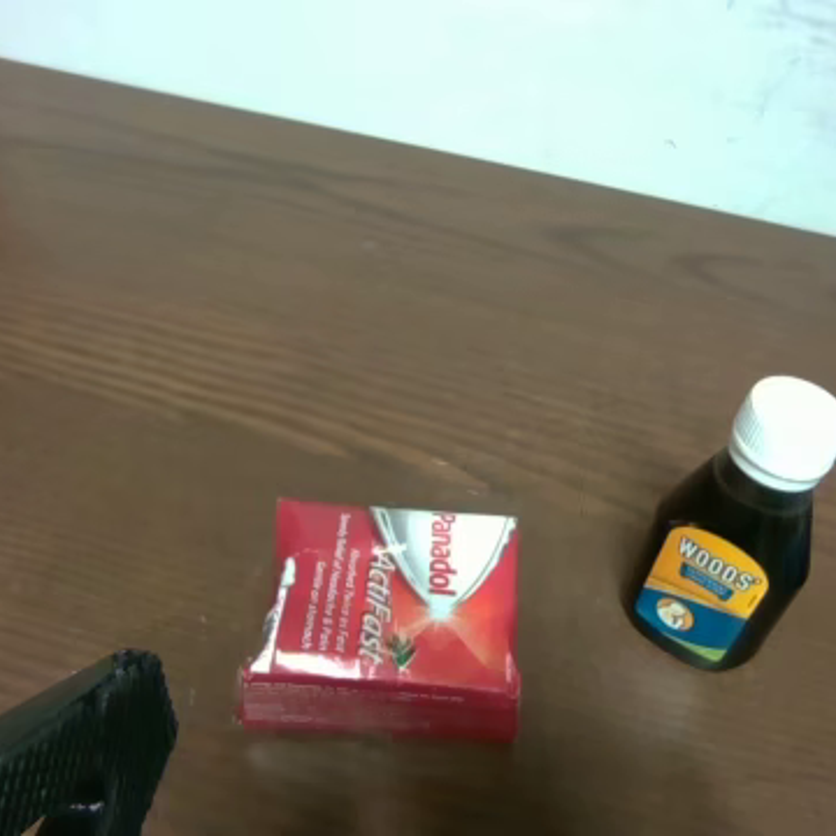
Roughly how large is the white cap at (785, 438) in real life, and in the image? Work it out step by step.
True span ≈ 3.3 cm
Edge pixels: (764, 481), (813, 383)
Apparent span = √((813 - 764)² + (481 - 383)²) = 110 px
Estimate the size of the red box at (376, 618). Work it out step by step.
True span ≈ 7.6 cm
Edge pixels: (270, 614), (513, 625)
Apparent span = √((513 - 270)² + (625 - 614)²) = 243 px
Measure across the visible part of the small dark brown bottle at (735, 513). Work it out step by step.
True span ≈ 4.7 cm
Edge pixels: (687, 479), (808, 565)
Apparent span = √((808 - 687)² + (565 - 479)²) = 148 px
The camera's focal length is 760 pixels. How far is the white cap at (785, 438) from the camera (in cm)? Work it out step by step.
Distance = focal length × true span / apparent span = 760 × 3.3 / 110 = 22.8 cm
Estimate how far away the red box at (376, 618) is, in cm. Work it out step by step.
Distance = focal length × true span / apparent span = 760 × 7.6 / 243 = 23.8 cm
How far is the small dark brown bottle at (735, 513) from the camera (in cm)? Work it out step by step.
Distance = focal length × true span / apparent span = 760 × 4.7 / 148 = 24.1 cm
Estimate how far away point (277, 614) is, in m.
0.23
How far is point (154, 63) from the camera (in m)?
0.59
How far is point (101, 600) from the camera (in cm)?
26.3
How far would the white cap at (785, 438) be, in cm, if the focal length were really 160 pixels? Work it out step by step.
Distance = focal length × true span / apparent span = 160 × 3.3 / 110 = 4.8 cm
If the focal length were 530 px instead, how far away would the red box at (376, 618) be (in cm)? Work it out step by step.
Distance = focal length × true span / apparent span = 530 × 7.6 / 243 = 16.6 cm
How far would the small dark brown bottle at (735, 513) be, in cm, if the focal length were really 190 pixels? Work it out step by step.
Distance = focal length × true span / apparent span = 190 × 4.7 / 148 = 6.0 cm
